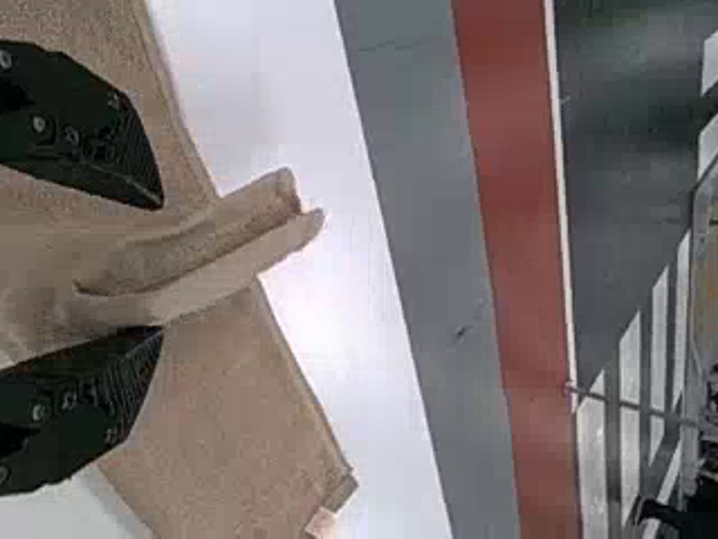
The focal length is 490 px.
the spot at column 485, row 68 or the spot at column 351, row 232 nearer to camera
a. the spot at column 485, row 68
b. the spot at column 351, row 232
b
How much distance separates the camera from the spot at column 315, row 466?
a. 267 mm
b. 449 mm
b
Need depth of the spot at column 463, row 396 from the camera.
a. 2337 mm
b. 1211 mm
a
